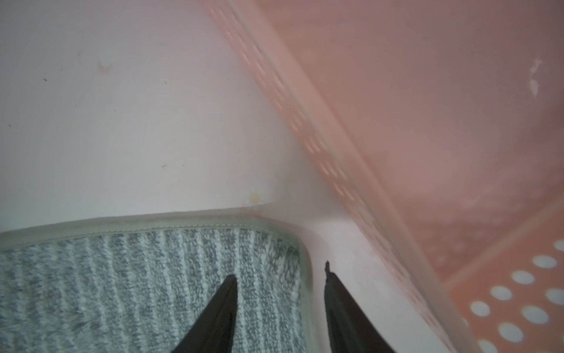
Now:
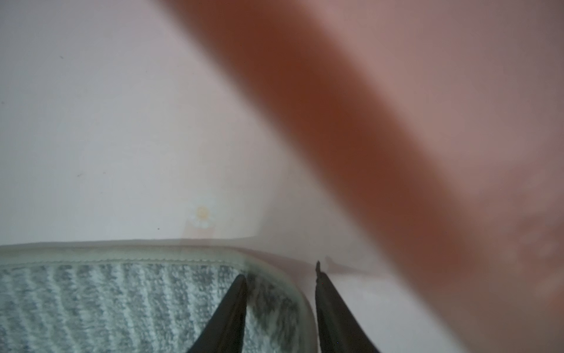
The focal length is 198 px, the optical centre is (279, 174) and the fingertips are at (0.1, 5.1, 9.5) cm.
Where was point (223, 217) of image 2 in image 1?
[269, 201]
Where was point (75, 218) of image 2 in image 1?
[158, 198]
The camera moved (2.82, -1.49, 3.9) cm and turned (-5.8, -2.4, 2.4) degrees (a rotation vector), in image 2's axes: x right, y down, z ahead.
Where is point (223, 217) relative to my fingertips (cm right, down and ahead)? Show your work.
In image 1: (269, 201)
Lens distortion: small
With the camera's turn undone = (269, 201) rotated by (5.8, 2.4, -2.4) degrees = (278, 181)
Disparity in x = 278 - 223 = 55 px
Pixels from centre = 278 - 279 = -1 px
Depth = (focal length × move right - pixels from centre × move ahead) / disparity = (198 × 2.82 - (-1) × 3.9) / 55 = (558.36 - (-3.9)) / 55 = 562.26 / 55 = 10.2 cm
Right of the camera = (x - centre x) × depth / focal length = (223 - 279) × 10.2 / 198 = -2.9 cm
Down from the camera = (y - centre y) × depth / focal length = (217 - 174) × 10.2 / 198 = 2.2 cm
Offset = (right, down, depth) - fingertips = (-2.9, 2.2, 10.2) - (0.1, 5.1, 9.5) = (-3.0, -2.9, 0.7) cm
If I closed now, would that point be between the fingertips? no
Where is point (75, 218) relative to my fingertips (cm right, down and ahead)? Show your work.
In image 1: (158, 198)
Lens distortion: small
With the camera's turn undone = (158, 198) rotated by (5.8, 2.4, -2.4) degrees = (171, 182)
Disparity in x = 171 - 75 = 96 px
Pixels from centre = 171 - 279 = -108 px
Depth = (focal length × move right - pixels from centre × move ahead) / disparity = (198 × 2.82 - (-108) × 3.9) / 96 = (558.36 - (-421.2)) / 96 = 979.56 / 96 = 10.2 cm
Right of the camera = (x - centre x) × depth / focal length = (75 - 279) × 10.2 / 198 = -10.5 cm
Down from the camera = (y - centre y) × depth / focal length = (218 - 174) × 10.2 / 198 = 2.3 cm
Offset = (right, down, depth) - fingertips = (-10.5, 2.3, 10.2) - (0.1, 5.1, 9.5) = (-10.6, -2.8, 0.7) cm
If I closed now, would that point be between the fingertips? no
